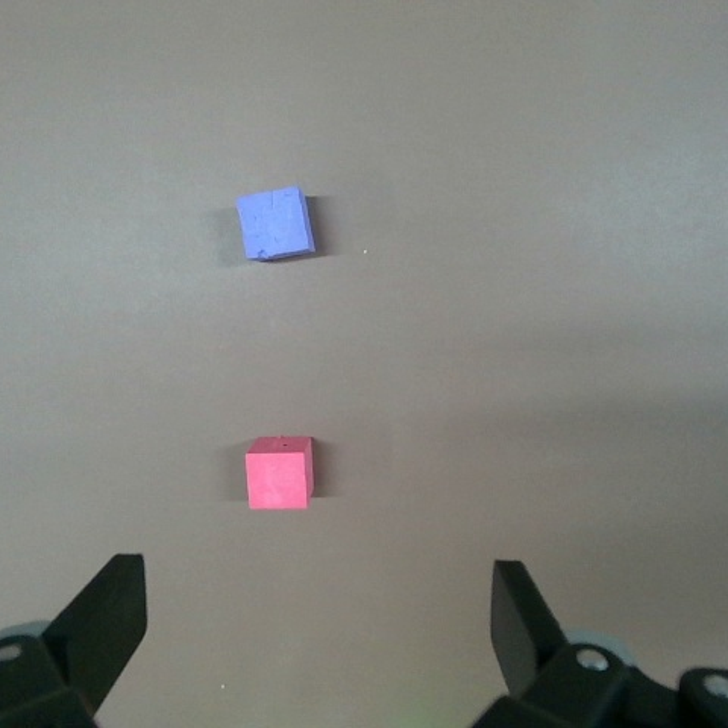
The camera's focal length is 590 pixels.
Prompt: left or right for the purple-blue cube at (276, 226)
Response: Left

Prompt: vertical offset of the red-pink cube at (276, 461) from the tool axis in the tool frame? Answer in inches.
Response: 2.6 inches down

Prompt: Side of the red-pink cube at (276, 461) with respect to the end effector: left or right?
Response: Left

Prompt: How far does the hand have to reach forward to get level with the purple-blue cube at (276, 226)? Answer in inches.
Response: Around 16.1 inches

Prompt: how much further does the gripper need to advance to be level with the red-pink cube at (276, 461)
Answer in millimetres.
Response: Around 424 millimetres

